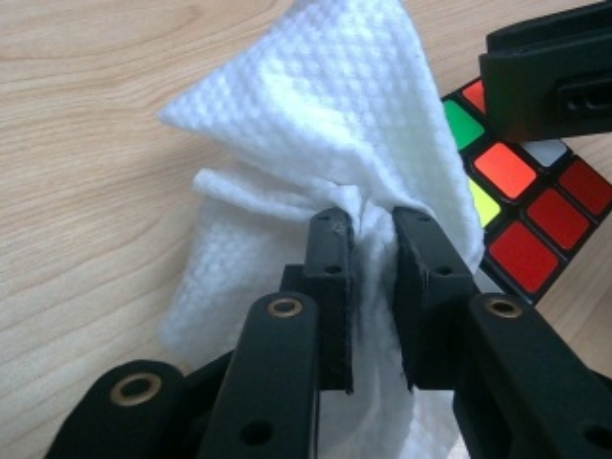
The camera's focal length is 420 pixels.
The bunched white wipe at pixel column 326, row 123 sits 8.9 centimetres from the camera.
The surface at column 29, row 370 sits 11.8 centimetres from the camera.
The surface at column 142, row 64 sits 17.7 centimetres from the camera.
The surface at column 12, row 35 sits 17.1 centimetres from the camera.
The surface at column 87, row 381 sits 11.9 centimetres from the camera.
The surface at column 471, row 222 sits 8.8 centimetres from the camera.
